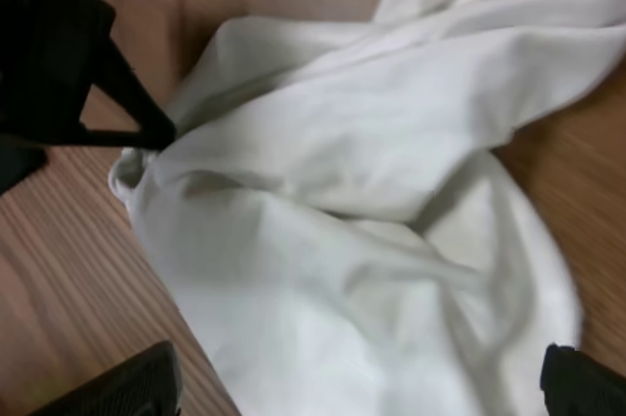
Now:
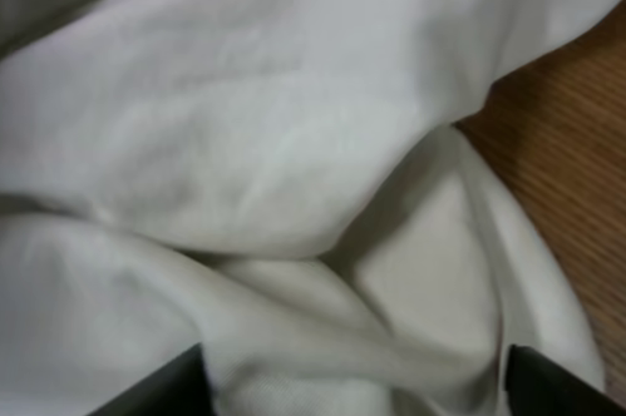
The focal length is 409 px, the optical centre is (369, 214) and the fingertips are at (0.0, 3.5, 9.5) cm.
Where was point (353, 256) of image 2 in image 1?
[423, 224]
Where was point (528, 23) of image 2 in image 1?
[539, 94]
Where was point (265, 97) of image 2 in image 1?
[381, 129]
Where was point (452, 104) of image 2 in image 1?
[486, 137]
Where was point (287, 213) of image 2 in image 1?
[388, 191]
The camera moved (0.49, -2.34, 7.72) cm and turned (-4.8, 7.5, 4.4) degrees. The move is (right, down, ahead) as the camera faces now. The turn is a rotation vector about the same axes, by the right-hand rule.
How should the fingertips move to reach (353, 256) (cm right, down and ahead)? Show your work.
Match in image 1: (423, 224)
Lens distortion: small
Without the rotation = (423, 224) rotated by (4.8, -7.5, -4.4) degrees = (369, 188)
Shift in y = 188 − 256 = -68 px
Pixels from centre = 188 − 214 = -26 px
Depth = (focal length × move down − pixels from centre × move ahead) / shift = (409 × (-2.34) − (-26) × 7.72) / (-68) = (-957.06 − (-200.72)) / (-68) = -756.34 / (-68) = 11.1 cm
Right of the camera = (x − centre x) × depth / focal length = (353 − 369) × 11.1 / 409 = -0.4 cm
Down from the camera = (y − centre y) × depth / focal length = (256 − 214) × 11.1 / 409 = 1.1 cm
From the fingertips = (right, down, depth) − fingertips = (-0.4, 1.1, 11.1) − (0.0, 3.5, 9.5) = (-0.4, -2.4, 1.6) cm
Would the fingertips close on that exact spot? no
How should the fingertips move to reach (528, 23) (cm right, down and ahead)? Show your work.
Match in image 1: (539, 94)
Lens distortion: small
Without the rotation = (539, 94) rotated by (4.8, -7.5, -4.4) degrees = (472, 51)
Shift in x = 472 − 528 = -56 px
Pixels from centre = 472 − 369 = 103 px
Depth = (focal length × move right − pixels from centre × move ahead) / shift = (409 × 0.49 − 103 × 7.72) / (-56) = (200.41 − 795.16) / (-56) = -594.75 / (-56) = 10.6 cm
Right of the camera = (x − centre x) × depth / focal length = (528 − 369) × 10.6 / 409 = 4.1 cm
Down from the camera = (y − centre y) × depth / focal length = (23 − 214) × 10.6 / 409 = -5.0 cm
From the fingertips = (right, down, depth) − fingertips = (4.1, -5.0, 10.6) − (0.0, 3.5, 9.5) = (4.1, -8.5, 1.1) cm
Would the fingertips close on that exact spot? no
